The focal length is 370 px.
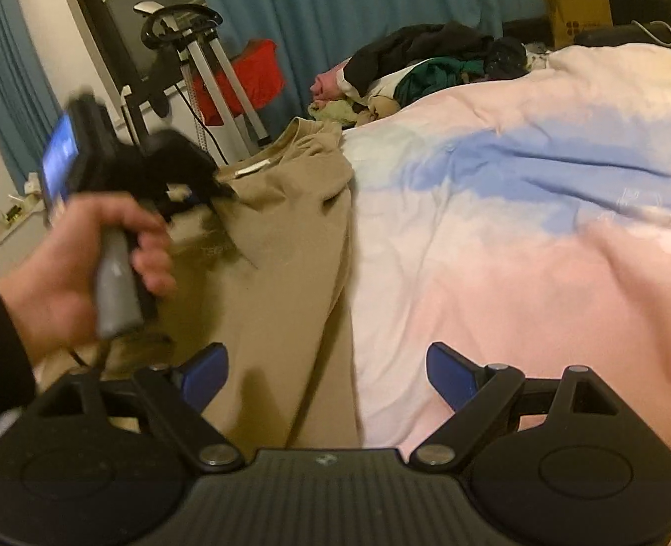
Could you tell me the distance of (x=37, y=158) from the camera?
1392 mm

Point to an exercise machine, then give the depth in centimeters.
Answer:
[202,66], 88.6 centimeters

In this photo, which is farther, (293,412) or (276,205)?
(276,205)

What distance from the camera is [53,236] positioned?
179mm

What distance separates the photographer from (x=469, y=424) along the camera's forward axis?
68 millimetres

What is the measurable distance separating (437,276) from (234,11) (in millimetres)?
1483

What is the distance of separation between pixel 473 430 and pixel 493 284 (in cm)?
18.3

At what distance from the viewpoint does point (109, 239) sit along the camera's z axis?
0.211m

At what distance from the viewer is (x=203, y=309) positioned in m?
0.300

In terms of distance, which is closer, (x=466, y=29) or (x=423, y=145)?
(x=423, y=145)

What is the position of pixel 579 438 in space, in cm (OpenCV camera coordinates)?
(4.6, 3.2, 5.4)

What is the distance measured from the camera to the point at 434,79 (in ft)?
3.248

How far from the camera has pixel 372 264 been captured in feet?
0.963

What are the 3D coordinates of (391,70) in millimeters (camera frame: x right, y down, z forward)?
(177, -632, 1031)

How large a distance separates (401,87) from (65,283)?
3.551 ft

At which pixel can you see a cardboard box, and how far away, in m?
(576, 16), 0.955 m

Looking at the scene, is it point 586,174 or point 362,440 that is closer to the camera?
point 362,440

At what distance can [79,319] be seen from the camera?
0.190 metres

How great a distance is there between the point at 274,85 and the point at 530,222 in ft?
3.533
